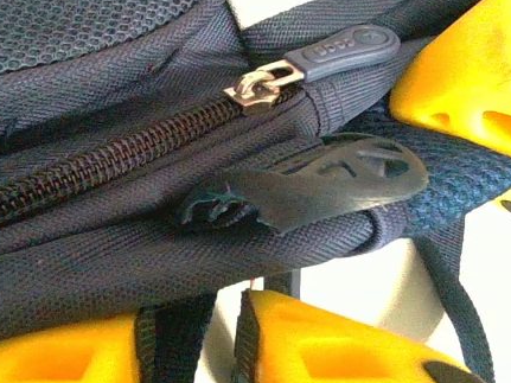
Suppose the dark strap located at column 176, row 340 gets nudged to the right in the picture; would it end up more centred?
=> Yes
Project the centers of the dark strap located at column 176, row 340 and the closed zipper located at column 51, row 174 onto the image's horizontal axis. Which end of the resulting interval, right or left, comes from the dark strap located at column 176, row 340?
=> Right
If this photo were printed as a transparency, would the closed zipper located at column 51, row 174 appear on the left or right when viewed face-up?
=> Left
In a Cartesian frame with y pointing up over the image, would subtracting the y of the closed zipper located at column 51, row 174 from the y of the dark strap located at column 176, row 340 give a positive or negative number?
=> Negative
